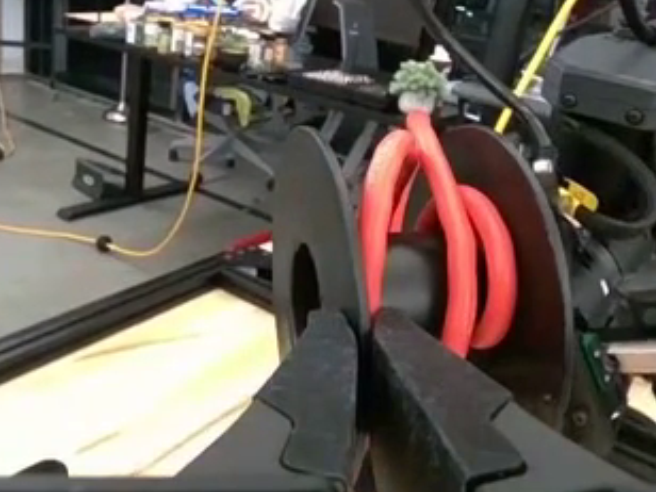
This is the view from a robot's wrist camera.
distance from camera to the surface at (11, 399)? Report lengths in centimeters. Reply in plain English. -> The surface at (11, 399) is at a depth of 51.0 cm.
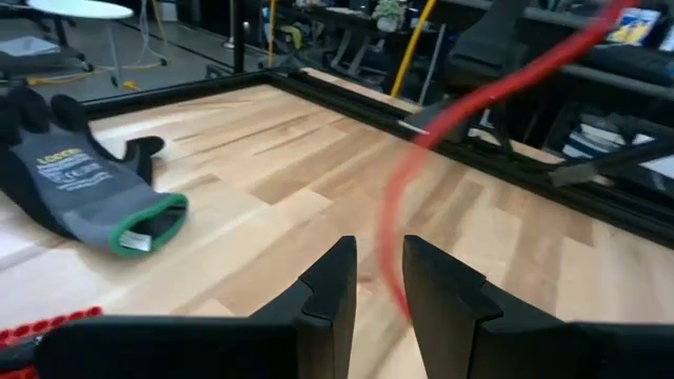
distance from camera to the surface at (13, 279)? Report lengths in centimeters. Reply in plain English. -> The surface at (13, 279) is at a depth of 22.6 cm.
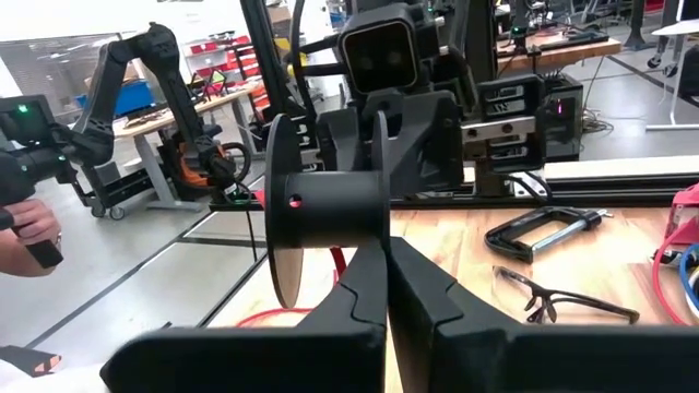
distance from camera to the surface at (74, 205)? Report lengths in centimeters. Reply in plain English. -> The surface at (74, 205) is at a depth of 378.8 cm.
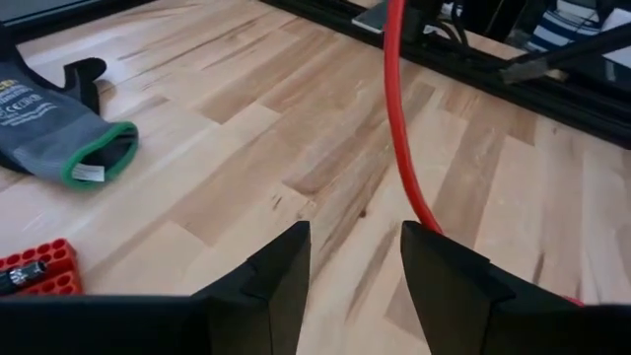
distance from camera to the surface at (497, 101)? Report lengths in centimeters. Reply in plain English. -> The surface at (497, 101) is at a depth of 43.2 cm.
